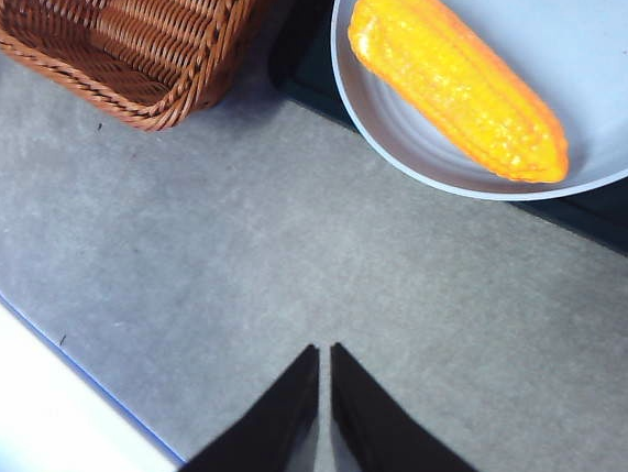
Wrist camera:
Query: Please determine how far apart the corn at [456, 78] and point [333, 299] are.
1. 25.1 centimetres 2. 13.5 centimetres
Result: 2.
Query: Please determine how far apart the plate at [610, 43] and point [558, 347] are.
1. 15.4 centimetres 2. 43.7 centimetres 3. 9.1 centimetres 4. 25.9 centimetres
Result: 1.
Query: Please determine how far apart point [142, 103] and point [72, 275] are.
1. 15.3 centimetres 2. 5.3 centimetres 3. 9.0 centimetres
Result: 1.
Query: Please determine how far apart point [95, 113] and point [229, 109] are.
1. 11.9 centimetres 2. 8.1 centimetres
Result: 1.
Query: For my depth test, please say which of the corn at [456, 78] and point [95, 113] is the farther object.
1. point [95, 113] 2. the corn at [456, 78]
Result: 1.
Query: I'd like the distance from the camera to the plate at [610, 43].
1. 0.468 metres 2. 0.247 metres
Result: 2.
